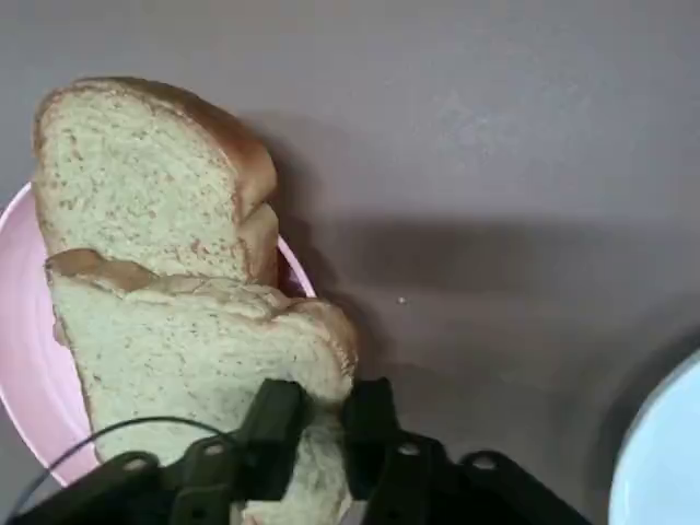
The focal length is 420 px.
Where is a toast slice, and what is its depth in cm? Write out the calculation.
Position in the image: (151, 179)
Endpoints: (148, 268), (165, 84)
Apparent span = √((165 − 148)² + (268 − 84)²) = 185 px
Real span ≈ 6.9 cm
Depth = focal length × real span ÷ apparent span = 420 × 6.9 ÷ 185 = 15.7 cm
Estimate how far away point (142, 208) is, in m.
0.16
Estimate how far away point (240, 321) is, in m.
0.15
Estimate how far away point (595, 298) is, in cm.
17.1
